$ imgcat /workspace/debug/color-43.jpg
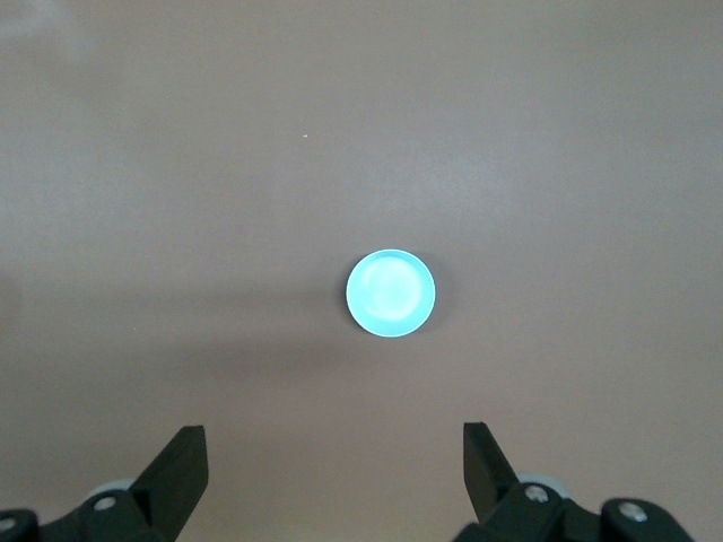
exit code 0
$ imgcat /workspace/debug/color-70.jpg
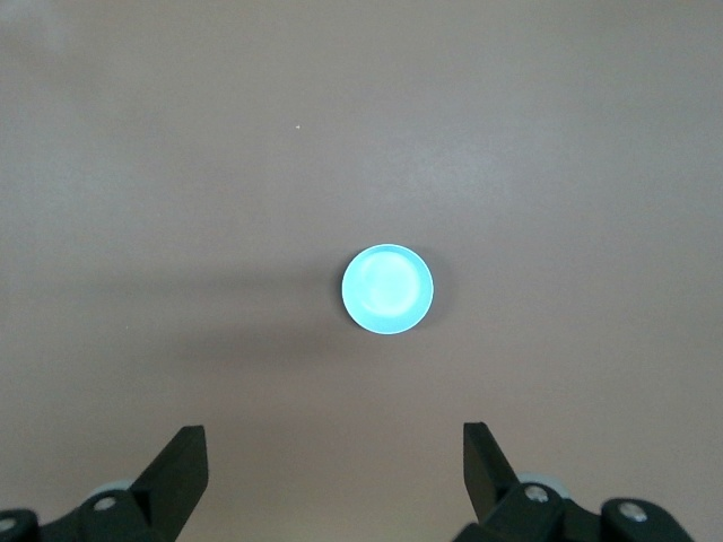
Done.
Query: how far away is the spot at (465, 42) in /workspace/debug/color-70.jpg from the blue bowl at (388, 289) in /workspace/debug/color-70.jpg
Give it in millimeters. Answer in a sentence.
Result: The distance of the blue bowl at (388, 289) in /workspace/debug/color-70.jpg from the spot at (465, 42) in /workspace/debug/color-70.jpg is about 345mm.
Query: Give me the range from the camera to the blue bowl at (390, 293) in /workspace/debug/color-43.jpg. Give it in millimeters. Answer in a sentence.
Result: The estimated depth of the blue bowl at (390, 293) in /workspace/debug/color-43.jpg from the camera is 628mm.
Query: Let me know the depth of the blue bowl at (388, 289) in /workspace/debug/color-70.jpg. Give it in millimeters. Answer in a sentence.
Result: The blue bowl at (388, 289) in /workspace/debug/color-70.jpg appears at a camera distance of 612mm.
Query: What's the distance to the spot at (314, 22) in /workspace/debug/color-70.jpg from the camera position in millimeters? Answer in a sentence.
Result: The spot at (314, 22) in /workspace/debug/color-70.jpg sits 573mm from the camera.
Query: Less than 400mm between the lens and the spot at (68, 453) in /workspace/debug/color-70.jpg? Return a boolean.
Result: false
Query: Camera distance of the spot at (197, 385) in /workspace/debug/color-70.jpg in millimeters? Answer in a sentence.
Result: The depth of the spot at (197, 385) in /workspace/debug/color-70.jpg is 646mm.
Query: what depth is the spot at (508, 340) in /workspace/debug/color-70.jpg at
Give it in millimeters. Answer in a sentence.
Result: Seen from the camera, the spot at (508, 340) in /workspace/debug/color-70.jpg lies at a depth of 625mm.
